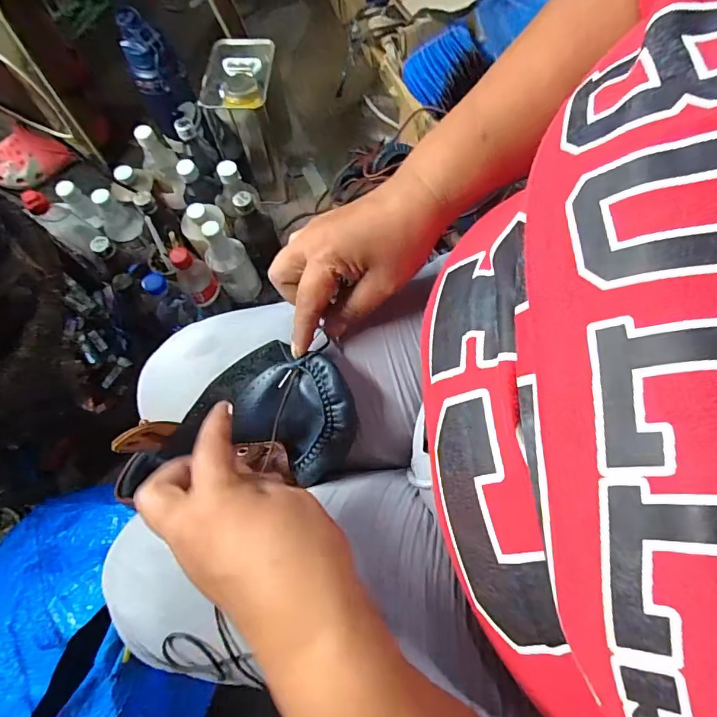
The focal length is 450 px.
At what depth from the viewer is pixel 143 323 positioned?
772 millimetres

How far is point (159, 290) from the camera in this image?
64.3cm

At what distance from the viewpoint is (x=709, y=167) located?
129mm

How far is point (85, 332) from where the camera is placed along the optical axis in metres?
0.741

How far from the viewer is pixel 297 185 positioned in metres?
0.936

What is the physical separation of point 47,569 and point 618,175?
0.576 m

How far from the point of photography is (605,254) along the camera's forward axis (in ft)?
0.475

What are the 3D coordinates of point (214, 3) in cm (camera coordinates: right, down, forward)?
(-28.0, -69.3, 88.5)

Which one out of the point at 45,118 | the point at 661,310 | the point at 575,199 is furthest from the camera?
the point at 45,118

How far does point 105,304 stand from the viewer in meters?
0.787

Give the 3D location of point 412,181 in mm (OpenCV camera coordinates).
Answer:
(34, -113, 288)

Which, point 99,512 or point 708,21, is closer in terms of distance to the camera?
point 708,21

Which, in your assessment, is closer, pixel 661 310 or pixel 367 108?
pixel 661 310

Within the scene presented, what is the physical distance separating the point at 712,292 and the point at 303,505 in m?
0.179

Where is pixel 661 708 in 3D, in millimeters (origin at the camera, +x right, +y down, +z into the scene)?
(80, 92, 120)

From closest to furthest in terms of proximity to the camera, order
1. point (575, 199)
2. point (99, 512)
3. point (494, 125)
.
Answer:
1. point (575, 199)
2. point (494, 125)
3. point (99, 512)

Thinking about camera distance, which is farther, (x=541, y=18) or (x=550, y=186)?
(x=541, y=18)

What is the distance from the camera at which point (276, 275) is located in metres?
0.307

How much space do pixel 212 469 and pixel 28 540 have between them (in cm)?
44.3

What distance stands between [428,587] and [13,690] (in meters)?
0.416

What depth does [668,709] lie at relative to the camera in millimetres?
118

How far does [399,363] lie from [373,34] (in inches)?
32.66

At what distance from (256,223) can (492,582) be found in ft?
2.185
